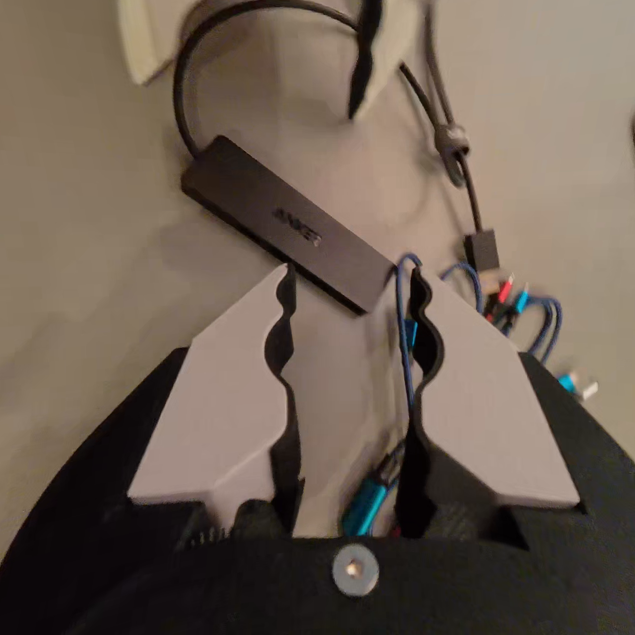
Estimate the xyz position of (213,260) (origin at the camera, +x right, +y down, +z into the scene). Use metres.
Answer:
(-0.047, -0.027, 0.185)

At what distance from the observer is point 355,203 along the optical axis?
0.206m

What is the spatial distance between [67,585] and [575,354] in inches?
10.49

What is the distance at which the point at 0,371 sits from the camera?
0.161 m

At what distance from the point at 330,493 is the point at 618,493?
14.3 cm

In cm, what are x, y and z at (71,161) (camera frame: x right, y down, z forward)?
(-10.5, -6.8, 17.5)

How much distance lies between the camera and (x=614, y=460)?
64mm

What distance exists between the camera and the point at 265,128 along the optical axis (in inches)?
7.80

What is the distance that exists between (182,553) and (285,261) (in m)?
0.149

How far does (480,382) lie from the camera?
8.1 centimetres

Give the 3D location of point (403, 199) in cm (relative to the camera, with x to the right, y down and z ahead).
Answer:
(5.1, -6.8, 21.4)

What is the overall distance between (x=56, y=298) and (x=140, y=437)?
0.122m

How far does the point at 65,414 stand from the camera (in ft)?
0.538

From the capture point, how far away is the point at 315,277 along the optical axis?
188 mm

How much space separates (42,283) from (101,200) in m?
0.042

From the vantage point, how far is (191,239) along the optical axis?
0.601 ft

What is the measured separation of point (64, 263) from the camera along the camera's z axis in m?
0.170

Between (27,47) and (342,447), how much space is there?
0.227 meters
